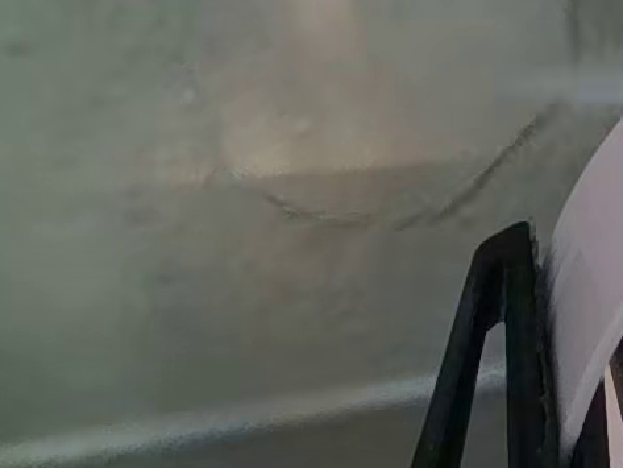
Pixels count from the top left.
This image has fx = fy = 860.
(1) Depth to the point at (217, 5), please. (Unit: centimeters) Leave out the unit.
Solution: 37.2
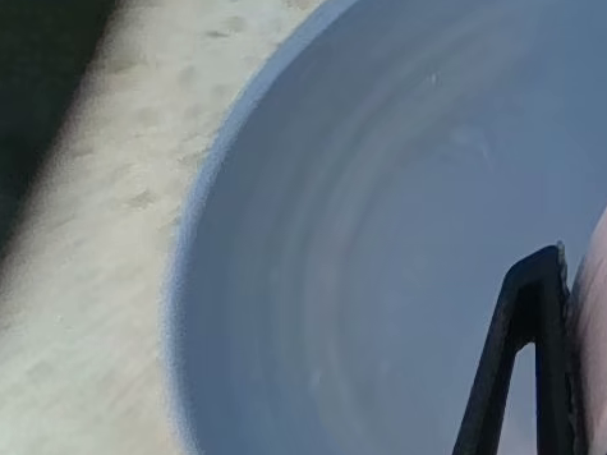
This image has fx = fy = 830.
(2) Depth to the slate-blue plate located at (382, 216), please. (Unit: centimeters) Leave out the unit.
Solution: 18.1
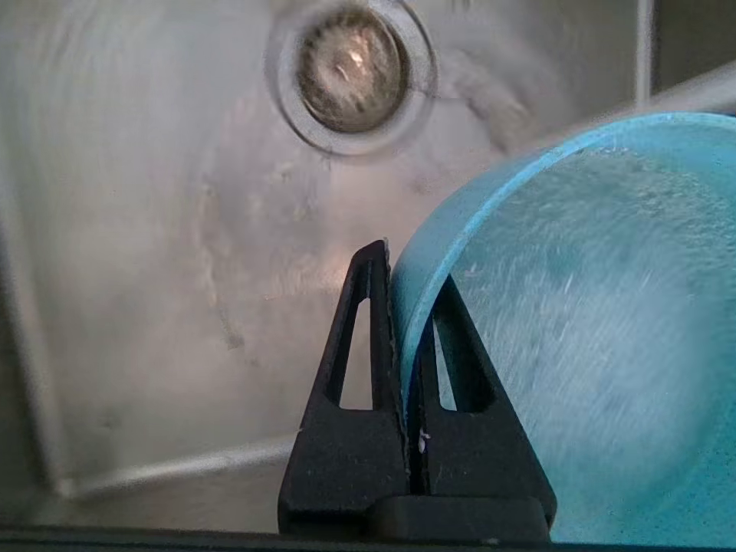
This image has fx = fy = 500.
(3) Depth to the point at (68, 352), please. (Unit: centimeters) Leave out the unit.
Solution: 32.4
